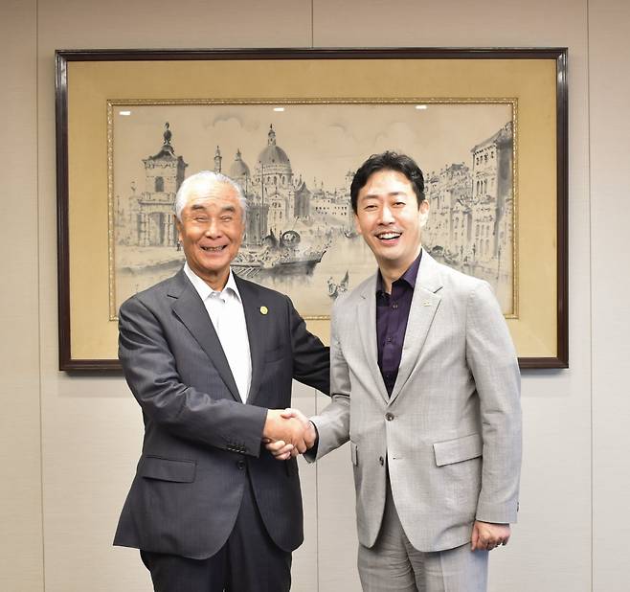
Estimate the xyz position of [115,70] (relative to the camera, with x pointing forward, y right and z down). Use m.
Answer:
(2.74, -0.76, -0.86)

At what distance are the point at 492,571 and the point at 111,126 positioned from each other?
228 centimetres

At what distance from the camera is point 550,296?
2770 millimetres

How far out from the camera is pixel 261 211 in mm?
2795

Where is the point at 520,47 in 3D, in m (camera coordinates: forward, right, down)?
(2.75, 0.79, -0.95)

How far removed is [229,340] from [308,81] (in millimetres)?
1221

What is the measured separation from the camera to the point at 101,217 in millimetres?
2762

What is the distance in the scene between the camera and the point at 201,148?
277cm

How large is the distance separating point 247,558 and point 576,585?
1592mm

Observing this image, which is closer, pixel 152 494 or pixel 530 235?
pixel 152 494

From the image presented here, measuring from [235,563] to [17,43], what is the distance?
2.11 m

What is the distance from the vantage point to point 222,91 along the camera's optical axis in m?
2.75

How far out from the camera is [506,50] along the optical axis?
273 centimetres

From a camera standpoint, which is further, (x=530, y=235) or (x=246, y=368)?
(x=530, y=235)

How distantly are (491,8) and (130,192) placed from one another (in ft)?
5.13

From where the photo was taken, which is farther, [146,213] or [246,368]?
[146,213]

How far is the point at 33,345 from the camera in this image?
2.79 m

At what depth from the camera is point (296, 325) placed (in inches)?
85.4

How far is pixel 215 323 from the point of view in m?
2.02

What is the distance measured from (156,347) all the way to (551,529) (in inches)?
71.0

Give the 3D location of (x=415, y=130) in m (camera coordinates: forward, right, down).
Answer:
(2.77, 0.39, -0.64)
